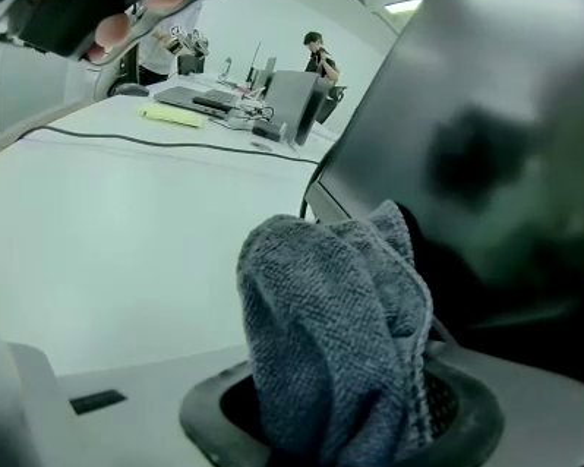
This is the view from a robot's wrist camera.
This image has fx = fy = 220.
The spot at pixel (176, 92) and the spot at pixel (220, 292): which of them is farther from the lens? The spot at pixel (176, 92).
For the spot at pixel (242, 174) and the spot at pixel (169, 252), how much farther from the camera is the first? Approximately 0.206 m.
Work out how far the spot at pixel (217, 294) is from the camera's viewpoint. Approximately 0.206 m.
